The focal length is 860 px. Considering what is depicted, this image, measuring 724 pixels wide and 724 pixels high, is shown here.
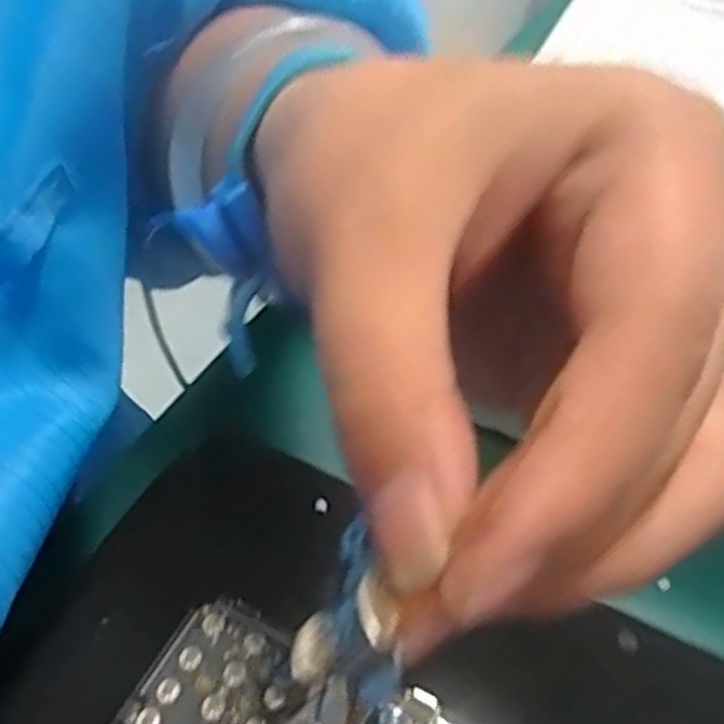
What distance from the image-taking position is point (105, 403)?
0.783ft

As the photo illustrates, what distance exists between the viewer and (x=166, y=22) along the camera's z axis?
0.28m

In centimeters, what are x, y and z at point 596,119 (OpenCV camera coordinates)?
(3.1, -3.2, 13.1)

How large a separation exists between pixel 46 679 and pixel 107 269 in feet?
0.39

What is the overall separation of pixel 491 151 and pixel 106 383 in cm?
14.3

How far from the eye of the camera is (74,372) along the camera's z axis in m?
0.24

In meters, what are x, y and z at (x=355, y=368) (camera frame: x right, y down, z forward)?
(-0.001, 0.001, 0.121)

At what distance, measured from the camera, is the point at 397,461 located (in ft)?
0.38

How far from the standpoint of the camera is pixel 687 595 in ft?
0.93

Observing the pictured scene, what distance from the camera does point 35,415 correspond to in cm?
22.3

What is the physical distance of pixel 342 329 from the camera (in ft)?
0.41

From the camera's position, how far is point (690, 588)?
286mm

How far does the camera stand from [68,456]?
22.3 centimetres

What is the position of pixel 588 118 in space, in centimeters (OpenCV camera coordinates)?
(3.0, -3.2, 13.2)
